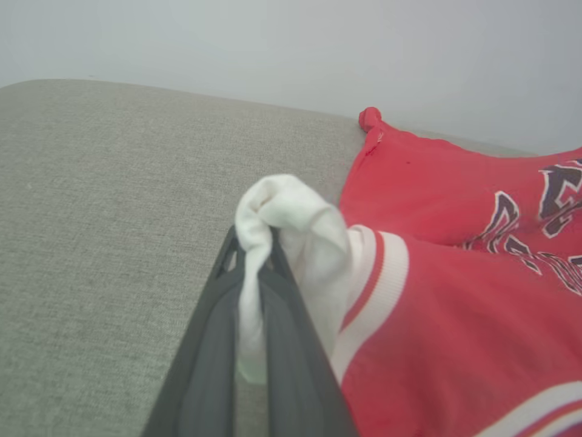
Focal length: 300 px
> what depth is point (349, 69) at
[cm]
Roughly 55.5 centimeters.
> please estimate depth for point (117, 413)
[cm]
Roughly 12.7 centimeters.
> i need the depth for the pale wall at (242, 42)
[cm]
Roughly 51.9 centimeters.
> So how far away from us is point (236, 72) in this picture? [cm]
Roughly 55.2 centimeters.
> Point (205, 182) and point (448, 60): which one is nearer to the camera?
Point (205, 182).
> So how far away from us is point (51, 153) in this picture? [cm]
Roughly 23.6 centimeters.
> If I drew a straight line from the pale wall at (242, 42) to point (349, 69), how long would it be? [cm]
Roughly 20.3 centimeters.
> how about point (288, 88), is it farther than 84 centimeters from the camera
No.
